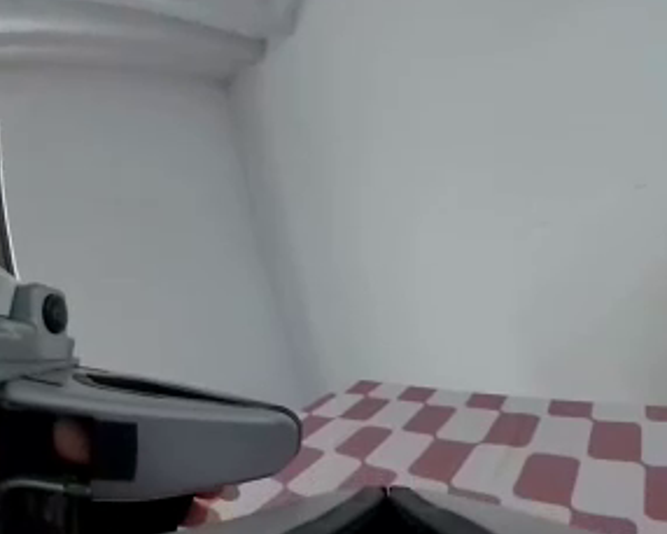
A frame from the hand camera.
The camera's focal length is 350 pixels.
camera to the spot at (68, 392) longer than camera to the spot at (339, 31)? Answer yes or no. no
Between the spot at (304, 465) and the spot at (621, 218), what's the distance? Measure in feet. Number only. 3.1
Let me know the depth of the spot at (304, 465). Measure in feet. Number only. 1.5
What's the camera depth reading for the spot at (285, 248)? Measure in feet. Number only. 5.4
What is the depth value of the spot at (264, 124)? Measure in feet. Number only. 5.2
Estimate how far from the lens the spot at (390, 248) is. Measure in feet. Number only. 4.1
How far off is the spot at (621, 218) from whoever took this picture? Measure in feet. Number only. 2.4
